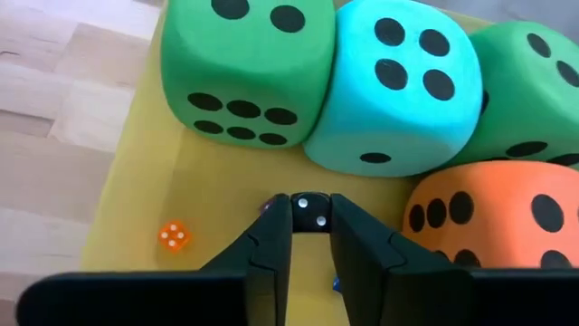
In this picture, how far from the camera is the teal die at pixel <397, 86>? 13.8cm.
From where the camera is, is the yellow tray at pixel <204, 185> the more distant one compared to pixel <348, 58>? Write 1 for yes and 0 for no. 1
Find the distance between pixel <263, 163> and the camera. 19.9cm.
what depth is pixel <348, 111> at 14.1cm.
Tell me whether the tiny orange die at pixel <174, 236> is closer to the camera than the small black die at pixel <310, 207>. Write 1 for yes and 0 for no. 0
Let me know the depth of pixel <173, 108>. 15.5cm.
